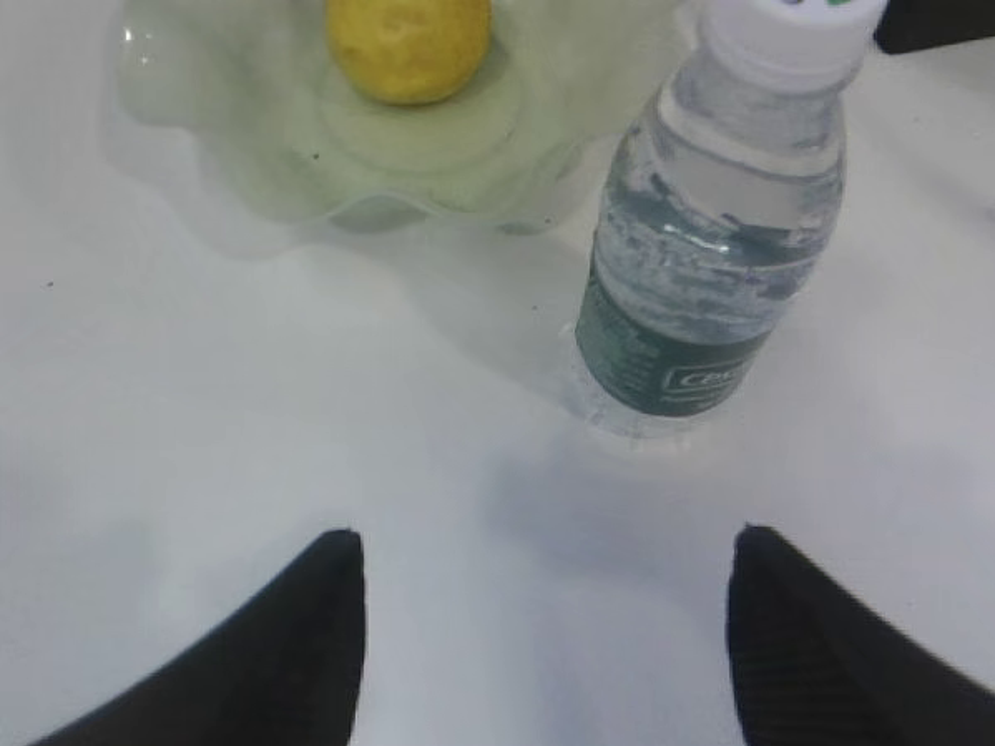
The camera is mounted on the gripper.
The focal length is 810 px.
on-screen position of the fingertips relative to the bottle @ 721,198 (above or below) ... below
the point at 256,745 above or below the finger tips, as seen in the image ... below
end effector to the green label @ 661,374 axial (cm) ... 12.9
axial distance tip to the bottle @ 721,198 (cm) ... 8.9
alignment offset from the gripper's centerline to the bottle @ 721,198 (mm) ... 41 right, then 43 up
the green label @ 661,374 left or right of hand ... right
